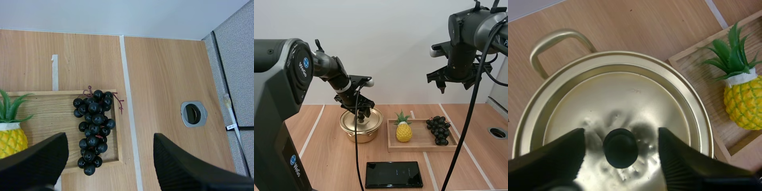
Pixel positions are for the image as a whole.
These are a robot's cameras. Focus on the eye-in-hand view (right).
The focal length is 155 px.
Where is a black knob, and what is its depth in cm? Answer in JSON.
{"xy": [620, 148], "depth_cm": 10.9}
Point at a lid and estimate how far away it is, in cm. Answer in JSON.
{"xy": [627, 96], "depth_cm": 14.4}
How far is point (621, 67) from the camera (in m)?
0.146
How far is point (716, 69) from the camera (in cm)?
23.2
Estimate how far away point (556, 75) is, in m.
0.133
